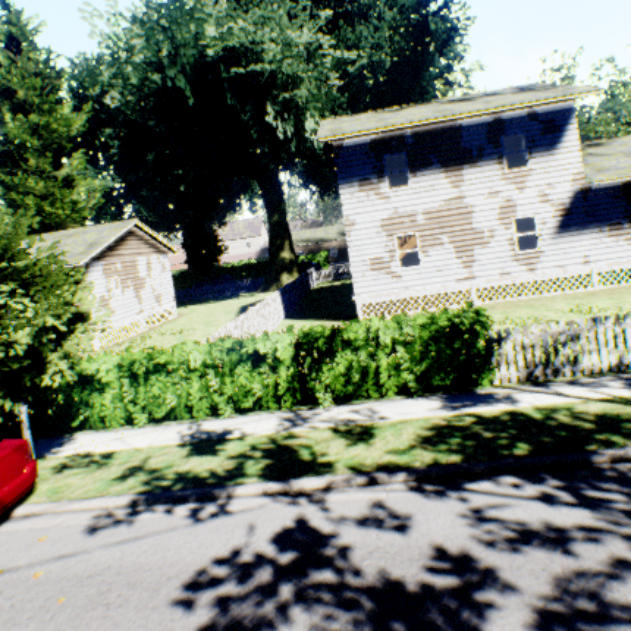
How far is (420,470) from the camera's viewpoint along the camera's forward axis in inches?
300

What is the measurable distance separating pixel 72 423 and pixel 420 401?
322 inches

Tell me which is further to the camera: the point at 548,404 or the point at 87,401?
the point at 87,401

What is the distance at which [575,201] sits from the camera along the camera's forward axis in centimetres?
1938

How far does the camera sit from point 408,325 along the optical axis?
11043 millimetres

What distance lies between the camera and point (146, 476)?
8.90 meters

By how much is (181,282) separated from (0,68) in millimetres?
34962

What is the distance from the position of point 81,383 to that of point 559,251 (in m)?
18.5

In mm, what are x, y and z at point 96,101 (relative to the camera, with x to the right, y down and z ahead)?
(-15374, -15034, 31166)

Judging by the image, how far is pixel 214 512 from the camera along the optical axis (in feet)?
24.9

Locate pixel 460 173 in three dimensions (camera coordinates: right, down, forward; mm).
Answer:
(6227, -6176, 19618)

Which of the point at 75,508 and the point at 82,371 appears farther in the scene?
the point at 82,371

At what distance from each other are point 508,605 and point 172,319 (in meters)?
30.0

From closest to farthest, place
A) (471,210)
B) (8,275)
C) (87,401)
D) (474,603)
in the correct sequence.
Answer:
(474,603), (8,275), (87,401), (471,210)

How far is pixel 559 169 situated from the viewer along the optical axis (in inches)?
756

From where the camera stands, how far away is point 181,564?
6.49 m

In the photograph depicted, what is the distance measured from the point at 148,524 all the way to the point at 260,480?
1.76 m

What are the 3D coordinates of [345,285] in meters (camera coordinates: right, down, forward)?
(2.40, -2.61, 37.46)

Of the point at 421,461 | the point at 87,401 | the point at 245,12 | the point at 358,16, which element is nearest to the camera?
the point at 421,461

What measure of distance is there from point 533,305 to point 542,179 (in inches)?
214

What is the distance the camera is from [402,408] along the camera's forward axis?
10.2 meters

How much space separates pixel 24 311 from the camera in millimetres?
9474

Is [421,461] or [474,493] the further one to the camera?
[421,461]
